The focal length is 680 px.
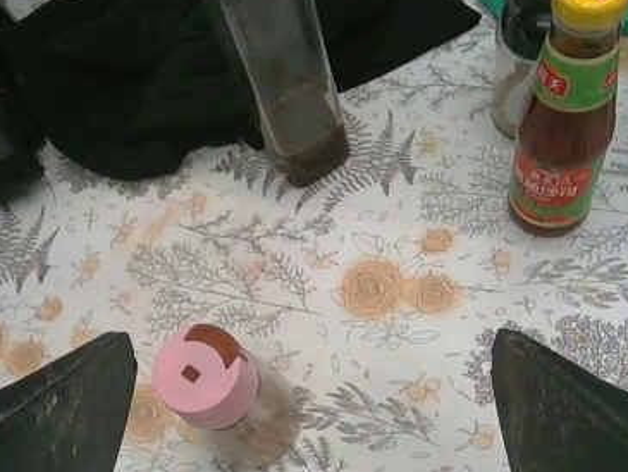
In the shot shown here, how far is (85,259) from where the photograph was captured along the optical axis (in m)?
0.51

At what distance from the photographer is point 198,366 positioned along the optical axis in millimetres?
335

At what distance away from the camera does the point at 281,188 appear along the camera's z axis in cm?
50.9

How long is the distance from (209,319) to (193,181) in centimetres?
11.8

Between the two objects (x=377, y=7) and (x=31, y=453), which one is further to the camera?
(x=377, y=7)

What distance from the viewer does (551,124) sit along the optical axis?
1.170ft

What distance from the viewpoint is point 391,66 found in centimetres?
54.3

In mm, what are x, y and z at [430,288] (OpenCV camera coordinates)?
(77, 35, 447)

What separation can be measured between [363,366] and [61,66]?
13.22 inches

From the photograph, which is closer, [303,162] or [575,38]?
[575,38]

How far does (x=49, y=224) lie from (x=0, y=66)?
5.15 inches

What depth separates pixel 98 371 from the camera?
12.5cm

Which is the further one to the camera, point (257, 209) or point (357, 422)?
point (257, 209)

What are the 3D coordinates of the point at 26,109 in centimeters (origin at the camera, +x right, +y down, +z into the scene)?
(-23.6, -10.4, 55.6)

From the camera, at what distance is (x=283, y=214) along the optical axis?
1.632 ft

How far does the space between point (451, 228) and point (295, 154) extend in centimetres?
11.9

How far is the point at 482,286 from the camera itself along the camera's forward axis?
0.44 metres

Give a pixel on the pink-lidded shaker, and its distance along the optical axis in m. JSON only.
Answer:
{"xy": [210, 381], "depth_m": 0.330}
